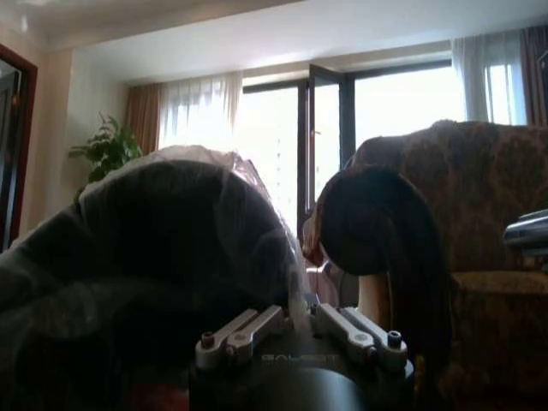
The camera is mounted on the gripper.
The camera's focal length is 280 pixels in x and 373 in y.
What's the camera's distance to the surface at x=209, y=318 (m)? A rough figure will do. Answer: Its depth is about 0.23m.
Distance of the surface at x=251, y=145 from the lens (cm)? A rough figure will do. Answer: The depth is 373cm.
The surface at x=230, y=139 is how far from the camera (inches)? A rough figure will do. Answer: Roughly 139in.
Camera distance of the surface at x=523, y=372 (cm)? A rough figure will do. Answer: Close to 54cm.
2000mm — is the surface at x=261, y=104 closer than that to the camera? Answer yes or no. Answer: No
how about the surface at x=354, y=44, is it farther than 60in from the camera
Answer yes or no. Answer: Yes
